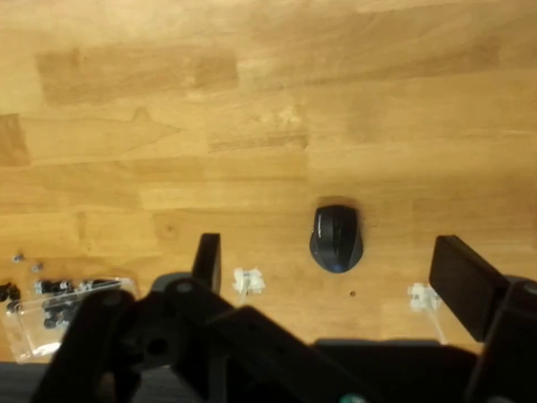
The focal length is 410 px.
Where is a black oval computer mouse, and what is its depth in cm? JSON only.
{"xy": [335, 240], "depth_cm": 53.7}
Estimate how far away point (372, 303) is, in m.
0.601
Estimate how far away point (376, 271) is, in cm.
58.1
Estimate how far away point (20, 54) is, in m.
0.552
